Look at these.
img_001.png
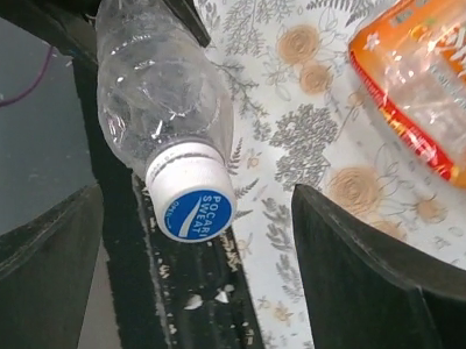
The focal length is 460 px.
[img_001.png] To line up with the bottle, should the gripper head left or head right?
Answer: left
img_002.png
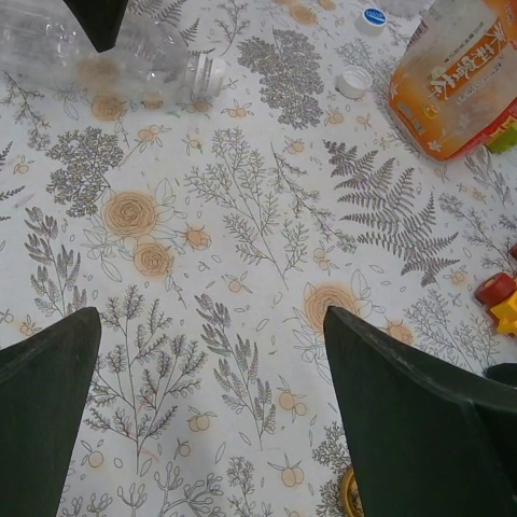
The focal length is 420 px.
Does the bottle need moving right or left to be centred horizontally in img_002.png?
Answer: right
